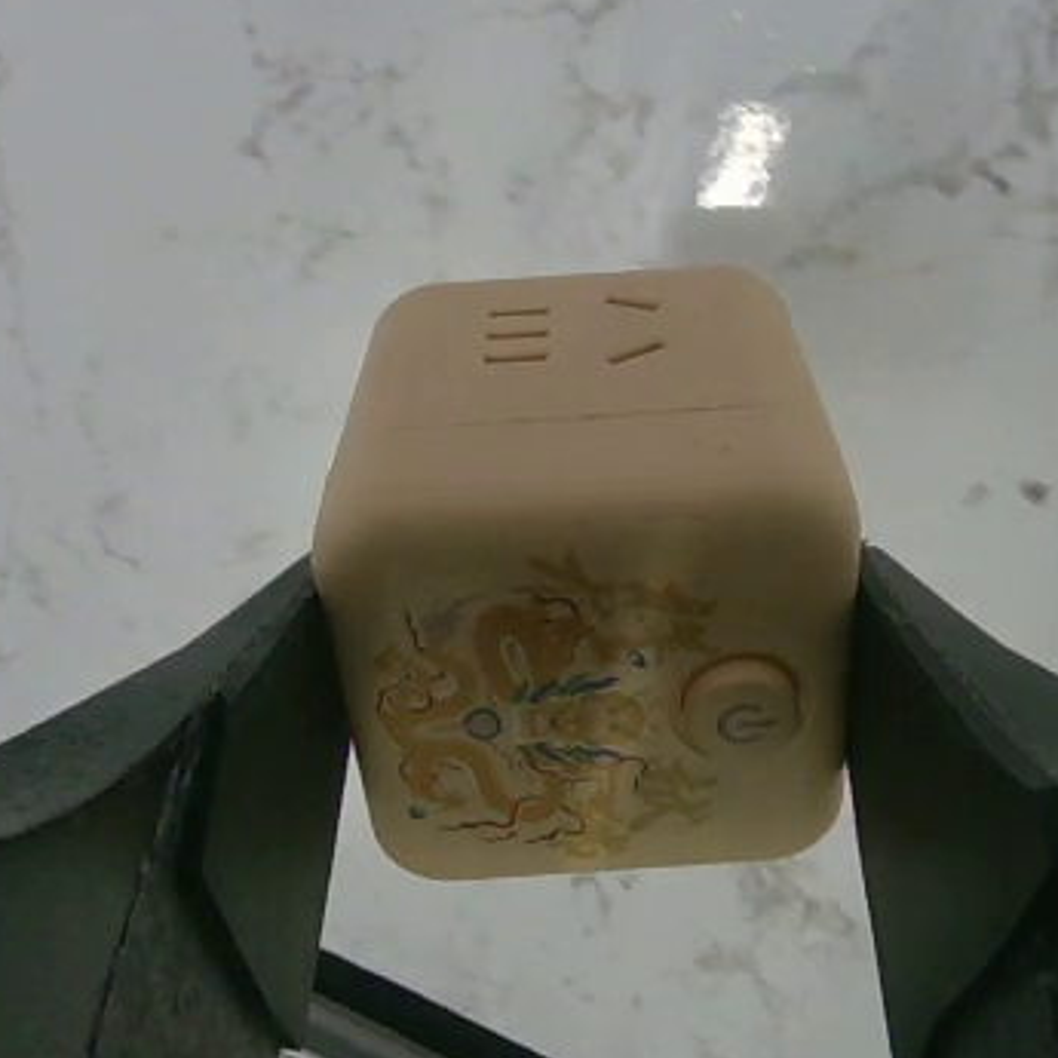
the tan cube grasp width: 55 millimeters
distance from camera to the tan cube: 118 millimeters
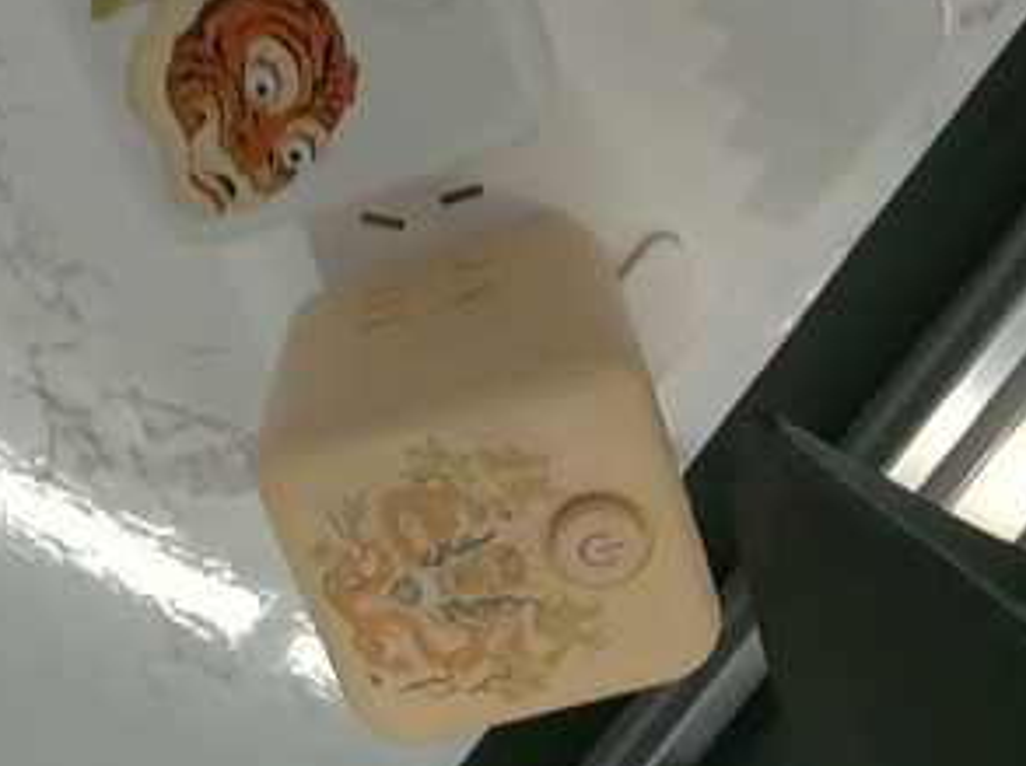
distance from camera to the tan cube: 189 millimeters
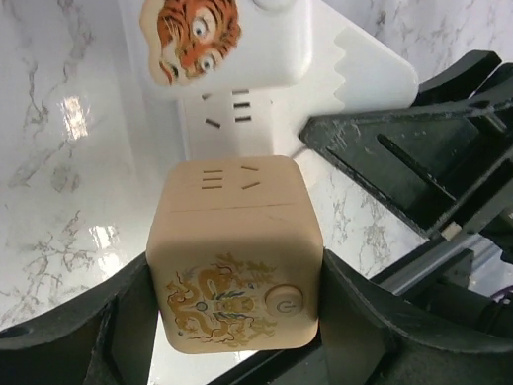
distance from camera to the beige cube: 118 millimeters
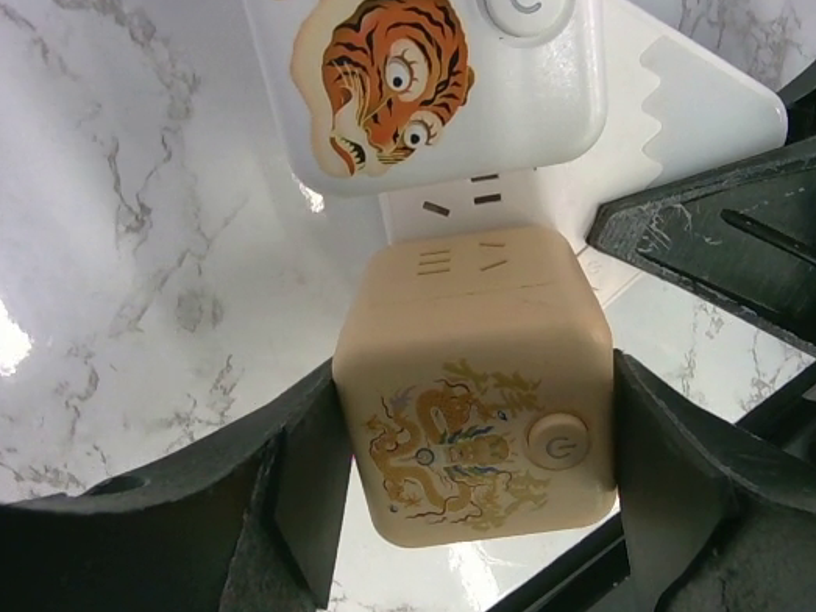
distance from camera to the beige cube: 118 millimeters
